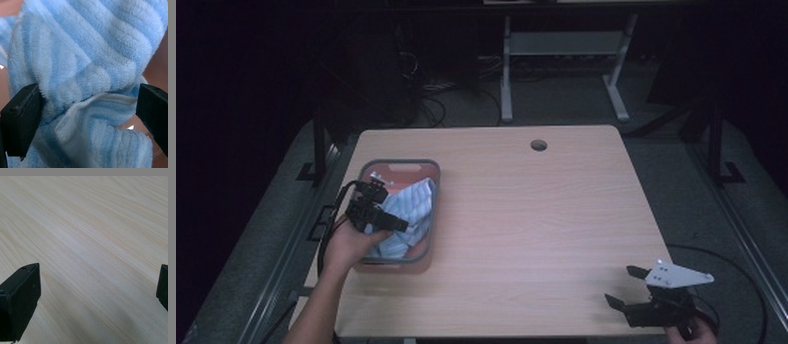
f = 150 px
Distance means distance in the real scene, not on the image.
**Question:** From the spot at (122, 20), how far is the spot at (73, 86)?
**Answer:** 0.061 m

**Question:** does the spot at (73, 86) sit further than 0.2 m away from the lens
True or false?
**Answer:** False

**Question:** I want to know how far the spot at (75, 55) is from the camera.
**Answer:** 0.102 m

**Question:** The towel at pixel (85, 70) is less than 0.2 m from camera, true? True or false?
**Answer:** True

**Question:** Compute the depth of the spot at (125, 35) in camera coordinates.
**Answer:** 0.108 m

